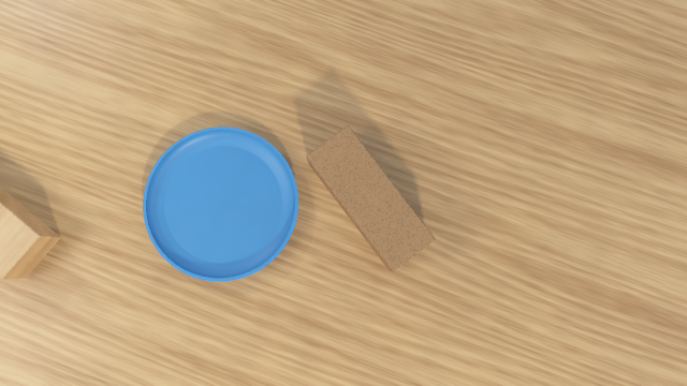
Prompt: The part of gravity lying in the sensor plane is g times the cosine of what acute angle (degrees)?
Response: 83 degrees.

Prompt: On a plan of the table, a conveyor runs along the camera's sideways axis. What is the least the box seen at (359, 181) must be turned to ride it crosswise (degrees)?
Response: 36 degrees.

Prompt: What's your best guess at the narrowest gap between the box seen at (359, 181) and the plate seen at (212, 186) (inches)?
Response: 0.7 inches.

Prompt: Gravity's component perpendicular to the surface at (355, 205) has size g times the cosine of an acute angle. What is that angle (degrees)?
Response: 0 degrees.

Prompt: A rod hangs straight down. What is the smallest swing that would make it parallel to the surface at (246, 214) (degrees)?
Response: 90 degrees.

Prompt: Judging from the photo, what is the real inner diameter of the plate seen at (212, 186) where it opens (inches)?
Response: 5.4 inches.

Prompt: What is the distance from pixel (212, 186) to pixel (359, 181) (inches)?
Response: 5.7 inches.

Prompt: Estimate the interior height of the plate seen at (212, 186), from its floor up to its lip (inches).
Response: 0.4 inches.

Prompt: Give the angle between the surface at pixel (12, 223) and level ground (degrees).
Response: 1 degree.

